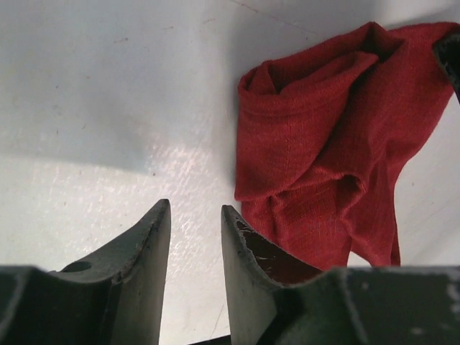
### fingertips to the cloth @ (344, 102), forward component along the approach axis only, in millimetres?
31 millimetres

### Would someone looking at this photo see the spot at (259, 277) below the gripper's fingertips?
Yes

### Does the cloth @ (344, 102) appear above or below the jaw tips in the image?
Above

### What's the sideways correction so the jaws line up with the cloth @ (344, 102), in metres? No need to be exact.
Right by 0.07 metres

